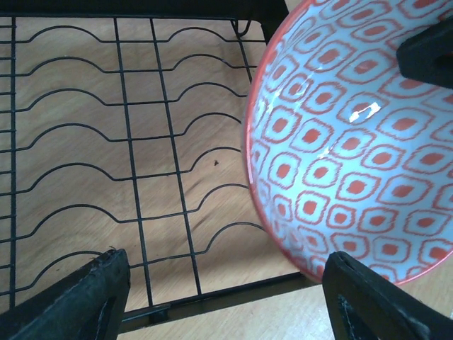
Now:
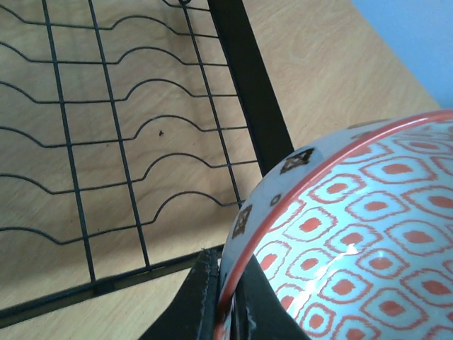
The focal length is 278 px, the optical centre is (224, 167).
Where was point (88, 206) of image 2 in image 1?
[149, 233]
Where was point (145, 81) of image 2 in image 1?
[202, 115]
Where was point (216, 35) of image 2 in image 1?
hidden
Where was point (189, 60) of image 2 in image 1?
[242, 91]
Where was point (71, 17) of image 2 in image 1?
[140, 61]
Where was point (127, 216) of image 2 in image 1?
[182, 244]
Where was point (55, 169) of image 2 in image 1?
[122, 199]
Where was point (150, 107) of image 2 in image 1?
[206, 139]
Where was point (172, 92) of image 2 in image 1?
[226, 124]
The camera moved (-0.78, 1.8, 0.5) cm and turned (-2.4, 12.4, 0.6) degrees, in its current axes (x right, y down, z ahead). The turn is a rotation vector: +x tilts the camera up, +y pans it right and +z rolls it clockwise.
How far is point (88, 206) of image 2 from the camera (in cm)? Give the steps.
In image 1: (149, 233)
Lens distortion: small
Corrected for the turn = (149, 233) rotated by (2.4, -12.4, -0.6) degrees = (81, 227)
Shift in y = 227 - 206 = 21 px
Pixels from centre = 227 - 167 = 60 px
Depth = (focal length · move down - pixels from centre · move ahead) / shift = (278 · 1.8 - 60 · 0.5) / 21 = (500.4 - 30) / 21 = 470.4 / 21 = 22.4 cm
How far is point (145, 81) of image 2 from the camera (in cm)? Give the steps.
In image 1: (202, 115)
Lens distortion: small
Corrected for the turn = (202, 115) rotated by (2.4, -12.4, -0.6) degrees = (138, 101)
Shift in y = 101 - 81 = 20 px
Pixels from centre = 101 - 167 = -66 px
Depth = (focal length · move down - pixels from centre · move ahead) / shift = (278 · 1.8 - (-66) · 0.5) / 20 = (500.4 - (-33)) / 20 = 533.4 / 20 = 26.7 cm
